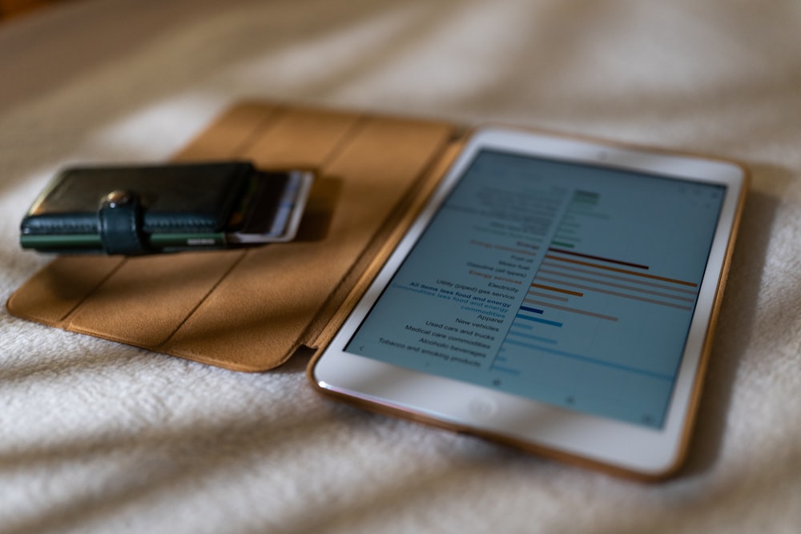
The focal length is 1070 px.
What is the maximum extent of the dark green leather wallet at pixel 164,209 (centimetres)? 11.5 cm
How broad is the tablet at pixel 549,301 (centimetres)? 13.4 cm
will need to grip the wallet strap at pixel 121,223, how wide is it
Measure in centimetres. 1.7 cm
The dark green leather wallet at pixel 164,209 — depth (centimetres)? 43.1 cm
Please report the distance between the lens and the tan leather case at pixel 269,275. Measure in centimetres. 42.6 cm
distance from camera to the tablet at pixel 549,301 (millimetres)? 396 mm
